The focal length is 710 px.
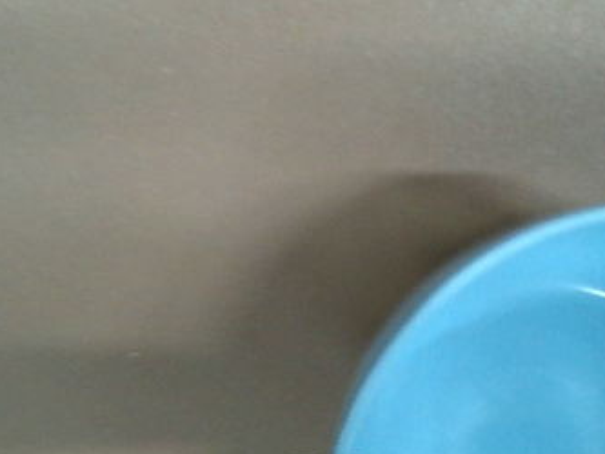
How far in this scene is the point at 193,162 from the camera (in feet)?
0.59

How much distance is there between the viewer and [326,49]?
173 millimetres

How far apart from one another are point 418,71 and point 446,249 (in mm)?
48

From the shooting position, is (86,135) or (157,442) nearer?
(86,135)

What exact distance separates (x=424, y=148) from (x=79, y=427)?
0.12m

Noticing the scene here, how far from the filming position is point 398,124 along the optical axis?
0.589ft

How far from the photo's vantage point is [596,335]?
0.599 ft

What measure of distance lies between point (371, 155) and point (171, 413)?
0.09m

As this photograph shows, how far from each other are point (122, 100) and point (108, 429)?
3.56 inches

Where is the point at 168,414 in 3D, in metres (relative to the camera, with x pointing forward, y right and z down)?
(0.199, -0.037, 0.053)

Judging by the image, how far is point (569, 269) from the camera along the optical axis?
175 millimetres

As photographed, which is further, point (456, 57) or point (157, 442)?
point (157, 442)

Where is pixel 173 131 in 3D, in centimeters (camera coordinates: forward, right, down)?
(17.7, -3.1, -2.3)

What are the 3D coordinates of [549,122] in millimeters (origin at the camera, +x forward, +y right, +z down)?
(181, 65, -27)

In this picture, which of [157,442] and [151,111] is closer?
[151,111]

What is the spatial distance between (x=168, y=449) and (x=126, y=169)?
8.1cm

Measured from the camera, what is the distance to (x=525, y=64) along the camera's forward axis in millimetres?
176

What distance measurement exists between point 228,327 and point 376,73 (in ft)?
0.25

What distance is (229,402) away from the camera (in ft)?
0.65

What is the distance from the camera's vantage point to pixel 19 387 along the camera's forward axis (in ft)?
0.64

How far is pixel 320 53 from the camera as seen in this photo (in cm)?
17.4
